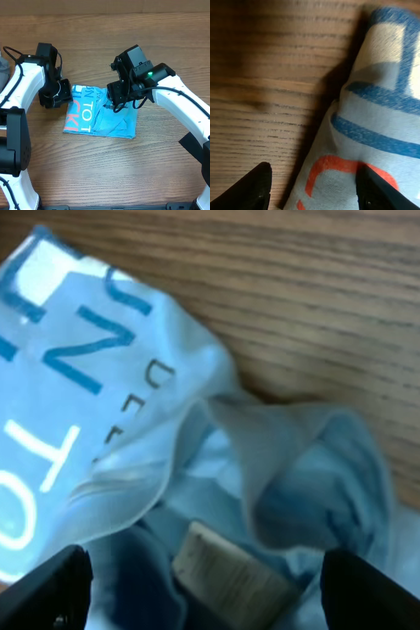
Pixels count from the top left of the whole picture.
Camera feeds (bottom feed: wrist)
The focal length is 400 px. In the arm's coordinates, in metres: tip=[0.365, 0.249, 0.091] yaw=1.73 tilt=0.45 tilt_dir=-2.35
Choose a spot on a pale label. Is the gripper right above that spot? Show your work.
Pale label: pixel (226, 563)
Spot straight below the gripper: (243, 508)
Offset right in the picture ≈ -0.004 m
Offset up in the picture ≈ -0.020 m
Picture right, in the arm's axes = (cos(yaw), sin(yaw)) = (cos(1.73), sin(1.73)) = (-0.159, 0.987)
Picture up, in the arm's axes = (-sin(yaw), cos(yaw)) = (-0.987, -0.159)
Move = offset right × picture right + offset up × picture up = -0.004 × (-0.159, 0.987) + (-0.020) × (-0.987, -0.159) = (0.020, -0.001) m
Target = tip + move = (0.365, 0.249) + (0.020, -0.001) = (0.385, 0.248) m
Length of the move = √(0.020² + (-0.001)²) = 0.02002 m
Lined up (within 0.02 m)? 0.02002 ≥ 0.02, so no
